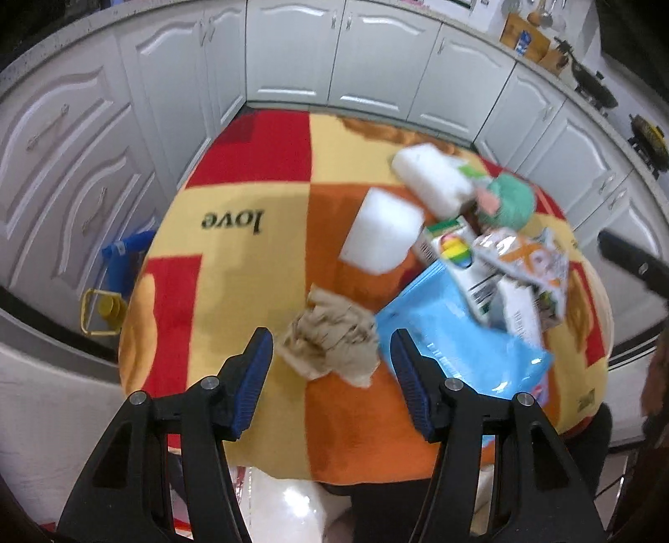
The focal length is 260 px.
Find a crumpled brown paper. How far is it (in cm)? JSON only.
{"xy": [330, 343], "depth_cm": 13.3}
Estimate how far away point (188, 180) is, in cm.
22.2
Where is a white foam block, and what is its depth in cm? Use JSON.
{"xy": [380, 236], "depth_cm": 15.8}
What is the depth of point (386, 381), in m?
0.16
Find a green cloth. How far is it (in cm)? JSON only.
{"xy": [508, 200], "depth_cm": 17.6}
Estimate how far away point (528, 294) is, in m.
0.15
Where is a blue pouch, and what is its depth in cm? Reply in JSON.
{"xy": [459, 333], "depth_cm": 14.0}
